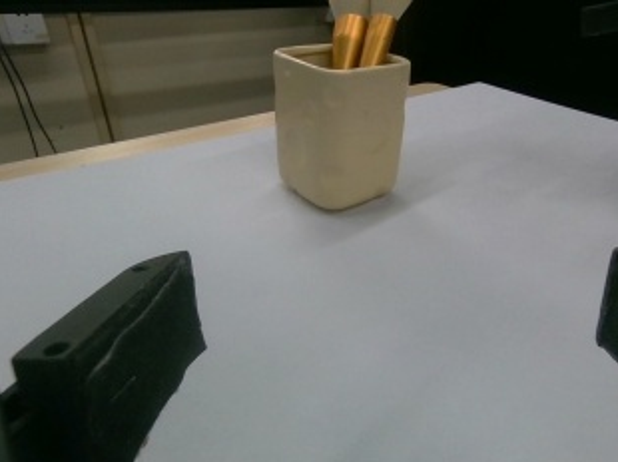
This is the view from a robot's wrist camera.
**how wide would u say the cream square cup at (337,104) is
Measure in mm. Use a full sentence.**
A gripper closing on the cream square cup at (337,104) needs an opening of about 97 millimetres.

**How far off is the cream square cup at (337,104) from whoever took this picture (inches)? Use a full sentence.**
The cream square cup at (337,104) has a depth from the camera of 11.2 inches.

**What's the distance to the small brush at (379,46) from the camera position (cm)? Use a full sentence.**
The small brush at (379,46) sits 31.9 centimetres from the camera.

